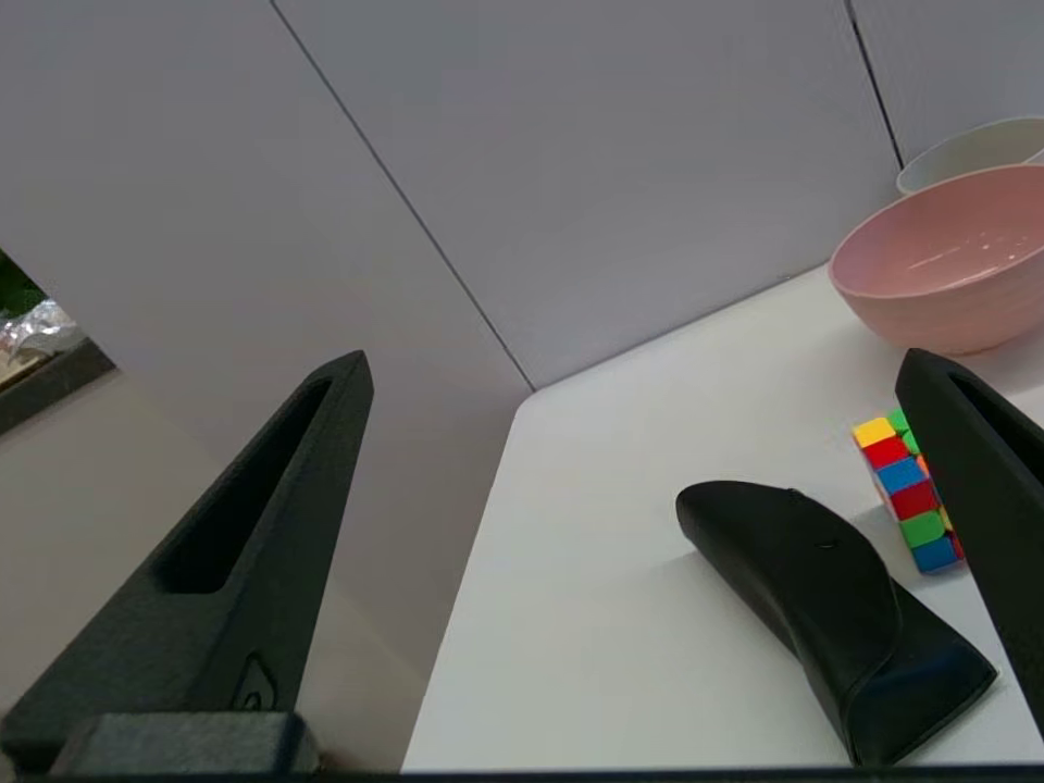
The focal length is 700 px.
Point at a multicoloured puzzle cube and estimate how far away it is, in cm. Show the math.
Position in the image: (882, 436)
Opposite edges: (876, 419), (941, 568)
Apparent span = sqrt((941 - 876)**2 + (568 - 419)**2) = 163 px
Real span ~ 7.5 cm
Depth = focal length * real span / apparent span = 700 * 7.5 / 163 = 32.2 cm
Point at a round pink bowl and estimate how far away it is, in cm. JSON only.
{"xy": [1013, 208], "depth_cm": 46.0}
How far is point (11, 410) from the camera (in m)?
0.896
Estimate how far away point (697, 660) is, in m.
0.360
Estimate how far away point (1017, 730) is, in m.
0.259
